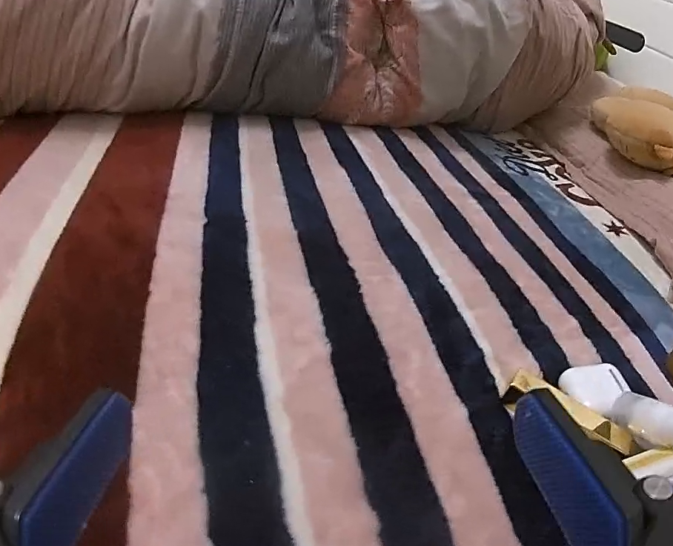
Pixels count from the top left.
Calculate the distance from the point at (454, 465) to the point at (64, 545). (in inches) approx. 7.2 in
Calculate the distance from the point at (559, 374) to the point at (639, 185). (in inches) approx. 15.2 in
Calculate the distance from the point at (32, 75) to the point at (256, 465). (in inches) approx. 17.4 in
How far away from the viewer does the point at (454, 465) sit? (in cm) approx. 20.5 cm
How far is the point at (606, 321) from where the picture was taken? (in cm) approx. 33.1 cm
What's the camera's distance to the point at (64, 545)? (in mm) approx. 64 mm
